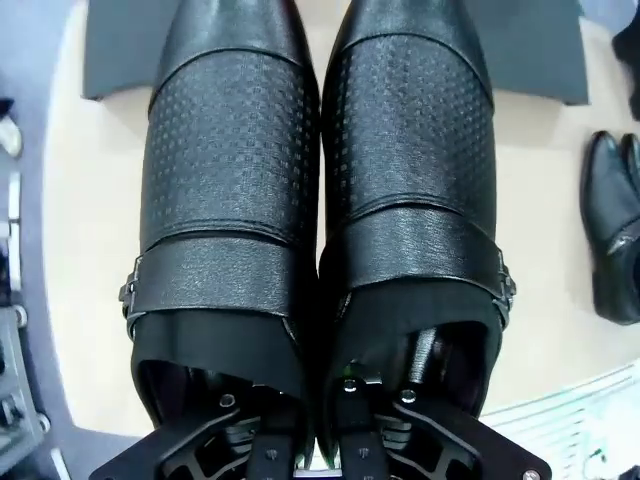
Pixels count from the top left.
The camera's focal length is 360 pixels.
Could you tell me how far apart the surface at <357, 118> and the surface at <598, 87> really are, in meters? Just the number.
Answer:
0.561
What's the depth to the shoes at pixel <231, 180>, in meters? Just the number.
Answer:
0.123
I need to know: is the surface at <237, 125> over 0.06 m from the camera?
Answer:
yes
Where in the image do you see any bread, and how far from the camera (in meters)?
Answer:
no bread in view
